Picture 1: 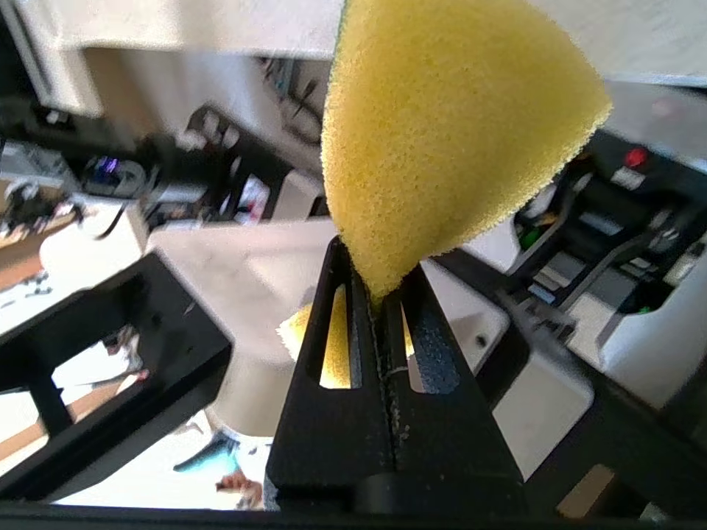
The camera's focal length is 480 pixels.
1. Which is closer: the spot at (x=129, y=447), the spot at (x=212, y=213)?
the spot at (x=129, y=447)
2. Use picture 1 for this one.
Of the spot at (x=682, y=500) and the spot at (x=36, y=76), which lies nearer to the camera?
the spot at (x=682, y=500)
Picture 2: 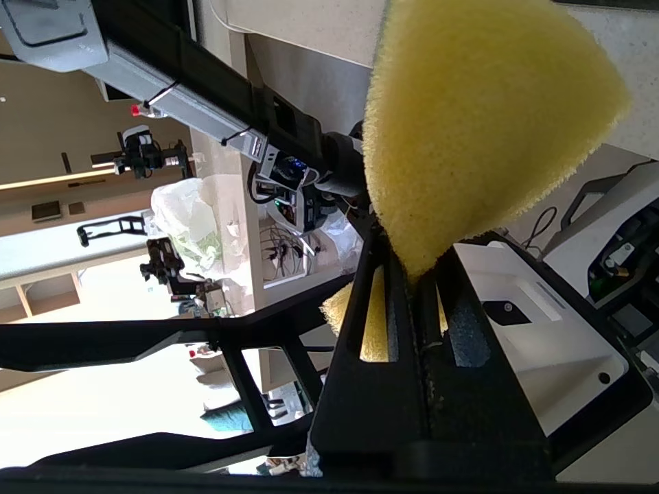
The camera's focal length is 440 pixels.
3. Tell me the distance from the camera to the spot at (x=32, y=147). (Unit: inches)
104.0 inches
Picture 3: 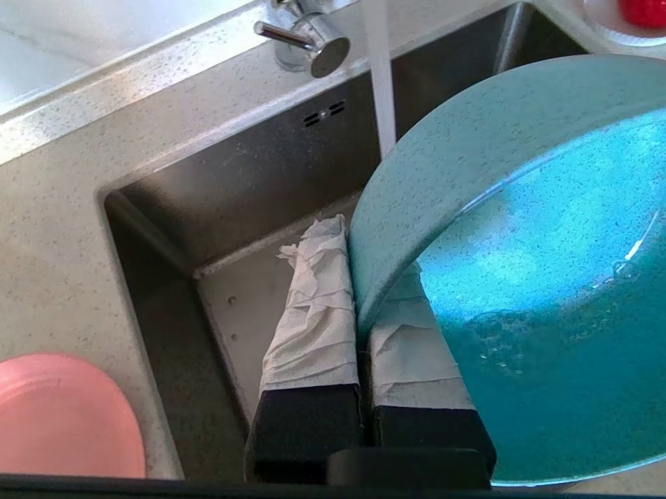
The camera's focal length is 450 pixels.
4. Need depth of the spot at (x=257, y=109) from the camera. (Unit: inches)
19.1 inches
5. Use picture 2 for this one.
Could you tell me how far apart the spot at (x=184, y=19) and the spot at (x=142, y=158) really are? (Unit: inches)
39.1 inches
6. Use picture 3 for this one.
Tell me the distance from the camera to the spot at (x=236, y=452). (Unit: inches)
18.2 inches
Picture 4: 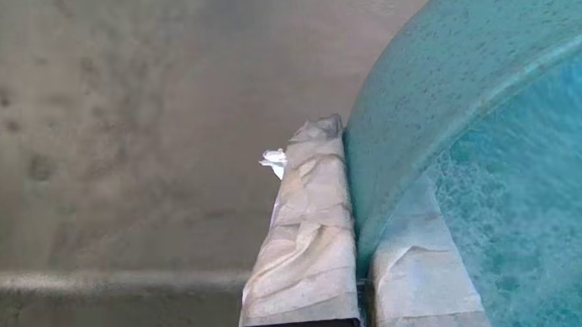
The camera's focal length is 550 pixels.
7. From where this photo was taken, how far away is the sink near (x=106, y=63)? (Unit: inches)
11.8 inches
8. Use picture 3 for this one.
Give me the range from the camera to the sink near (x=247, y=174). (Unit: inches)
21.1 inches
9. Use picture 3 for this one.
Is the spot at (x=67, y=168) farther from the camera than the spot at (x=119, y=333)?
yes
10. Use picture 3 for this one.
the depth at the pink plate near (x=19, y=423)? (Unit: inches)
13.2 inches
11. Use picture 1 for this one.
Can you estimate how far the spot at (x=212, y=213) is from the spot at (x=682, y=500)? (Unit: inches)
21.8 inches
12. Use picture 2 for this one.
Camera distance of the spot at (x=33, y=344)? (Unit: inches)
8.5 inches
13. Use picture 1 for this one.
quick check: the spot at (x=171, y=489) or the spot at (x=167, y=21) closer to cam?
the spot at (x=167, y=21)
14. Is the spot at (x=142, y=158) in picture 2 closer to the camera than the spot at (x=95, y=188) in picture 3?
no
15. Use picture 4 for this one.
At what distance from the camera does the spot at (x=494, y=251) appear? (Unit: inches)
7.3 inches
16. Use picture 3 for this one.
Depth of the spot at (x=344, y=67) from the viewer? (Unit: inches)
19.4 inches
